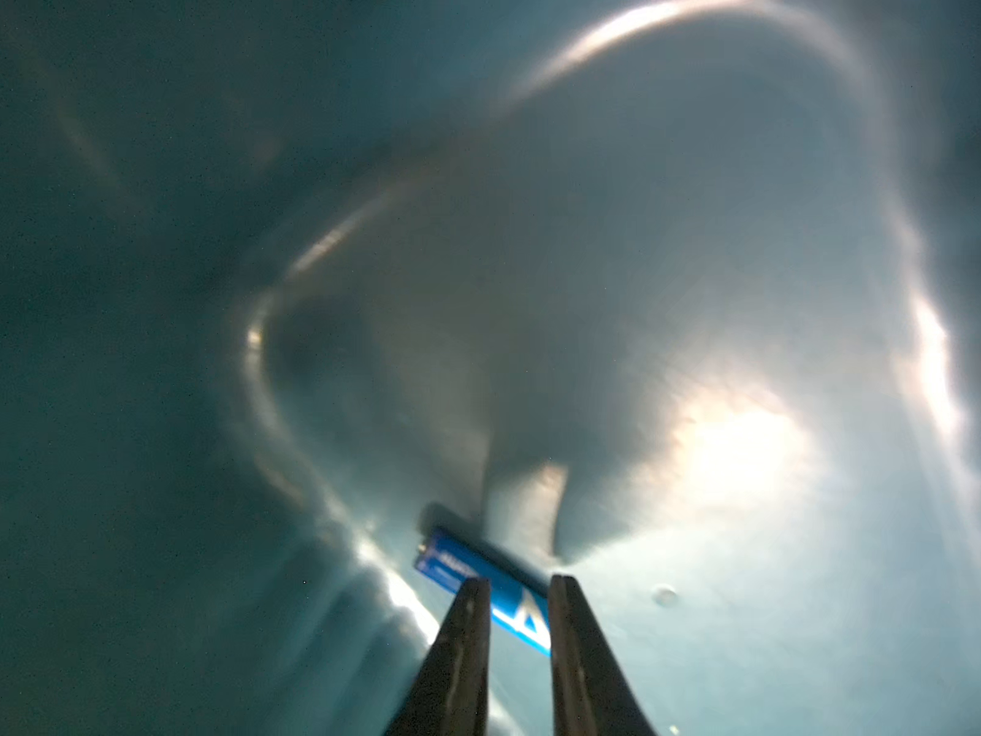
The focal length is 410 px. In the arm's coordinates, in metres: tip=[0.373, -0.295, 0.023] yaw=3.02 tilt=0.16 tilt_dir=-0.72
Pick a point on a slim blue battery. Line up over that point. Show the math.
Slim blue battery: at (449, 560)
Spot straight below the gripper: (529, 556)
Error right in the image ≈ -0.020 m
Error up in the image ≈ 0.001 m
Image right, in the arm's axes = (cos(yaw), sin(yaw)) = (cos(3.02), sin(3.02)) = (-0.993, 0.121)
Image up, in the arm's axes = (-sin(yaw), cos(yaw)) = (-0.121, -0.993)
Move = error right · image right + error up · image up = -0.020 · (-0.993, 0.121) + 0.001 · (-0.121, -0.993) = (0.020, -0.003) m
Target = tip + move = (0.373, -0.295) + (0.020, -0.003) = (0.393, -0.298) m
Distance to move = √(0.020² + (-0.003)²) = 0.02022 m
Already lined up (within 0.02 m)? 0.02022 ≥ 0.02, so no
